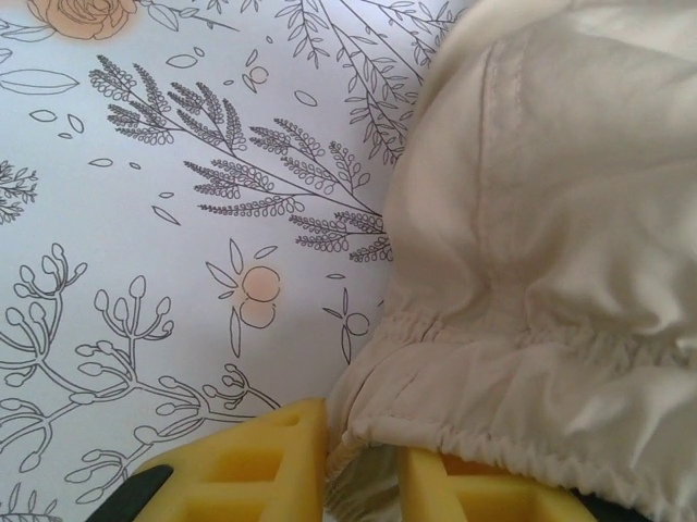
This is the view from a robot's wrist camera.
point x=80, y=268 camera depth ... 11.2 cm
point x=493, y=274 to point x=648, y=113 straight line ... 4.4 cm
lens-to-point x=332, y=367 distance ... 11.8 cm
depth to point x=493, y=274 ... 9.3 cm
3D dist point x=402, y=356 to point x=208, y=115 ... 9.3 cm
